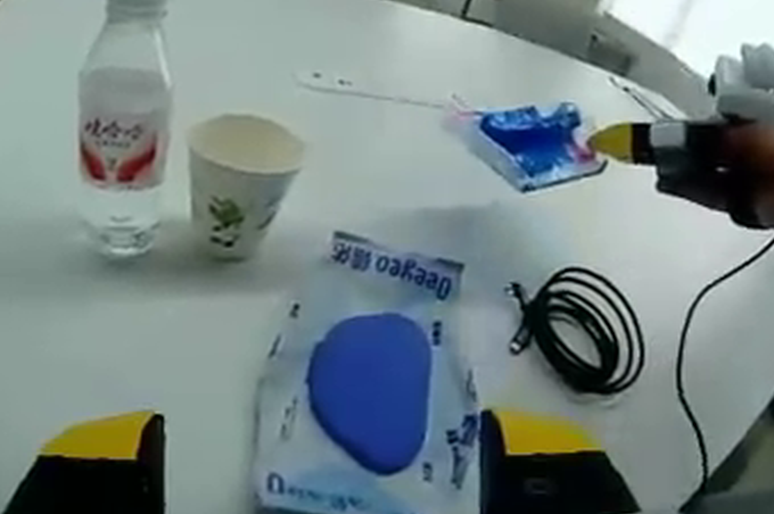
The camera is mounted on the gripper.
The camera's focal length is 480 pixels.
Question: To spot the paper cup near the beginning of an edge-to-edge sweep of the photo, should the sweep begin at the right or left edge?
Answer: left

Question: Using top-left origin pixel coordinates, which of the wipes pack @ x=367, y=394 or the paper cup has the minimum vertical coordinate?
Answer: the paper cup

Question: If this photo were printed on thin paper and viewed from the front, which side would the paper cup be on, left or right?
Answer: left

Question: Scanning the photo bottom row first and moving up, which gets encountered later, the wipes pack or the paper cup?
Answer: the paper cup

